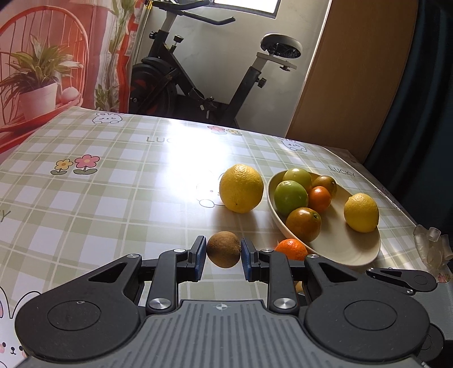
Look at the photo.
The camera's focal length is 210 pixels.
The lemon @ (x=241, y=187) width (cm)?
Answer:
5
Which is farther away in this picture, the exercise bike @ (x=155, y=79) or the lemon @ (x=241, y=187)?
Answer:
exercise bike
